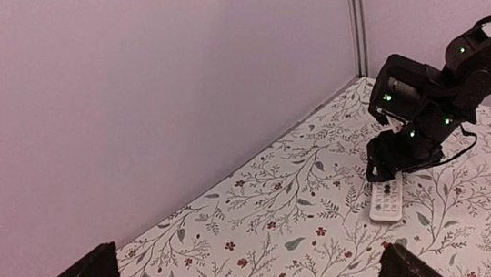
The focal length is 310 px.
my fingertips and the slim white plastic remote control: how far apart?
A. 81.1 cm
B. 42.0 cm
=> B.
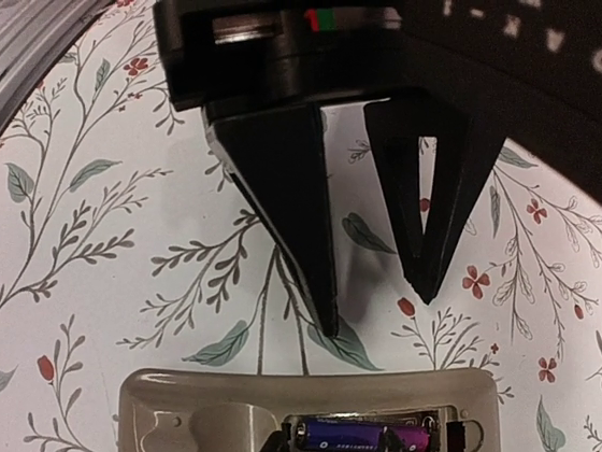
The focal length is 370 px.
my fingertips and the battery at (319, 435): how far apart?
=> 0.4 cm
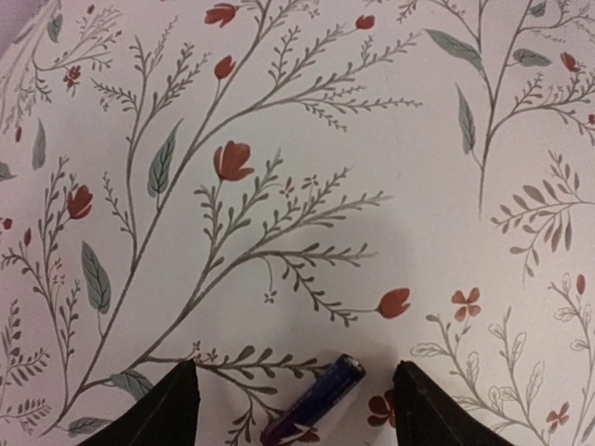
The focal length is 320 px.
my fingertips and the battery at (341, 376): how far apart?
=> 1.5 cm
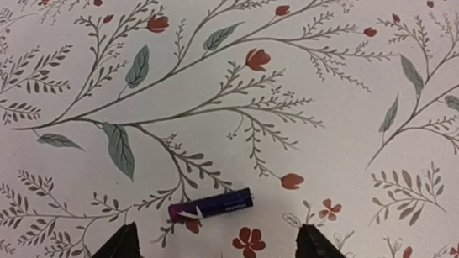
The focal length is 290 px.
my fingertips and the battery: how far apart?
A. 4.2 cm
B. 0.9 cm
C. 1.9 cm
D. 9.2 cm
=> A.
